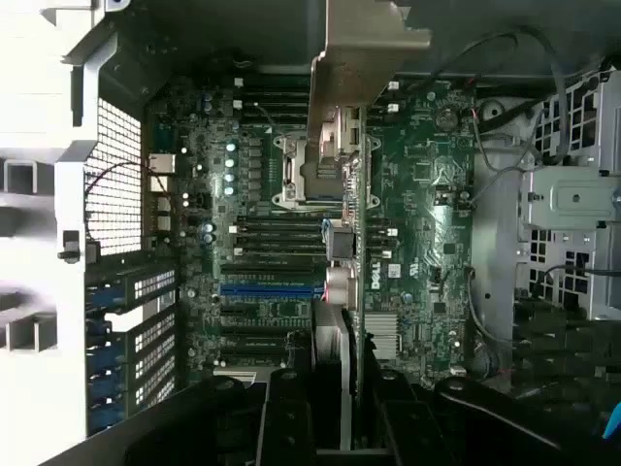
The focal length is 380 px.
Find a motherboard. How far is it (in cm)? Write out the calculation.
Position in the image: (259, 204)
Edge pixels: (158, 228), (471, 230)
Span in pixels = √((471 − 158)² + (230 − 228)²) = 313 px
Physical span ≈ 29.6 cm
Distance = focal length × physical span ÷ span in pixels = 380 × 29.6 ÷ 313 = 35.9 cm
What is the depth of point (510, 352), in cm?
36.8
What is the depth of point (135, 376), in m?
0.28
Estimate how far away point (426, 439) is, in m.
0.08
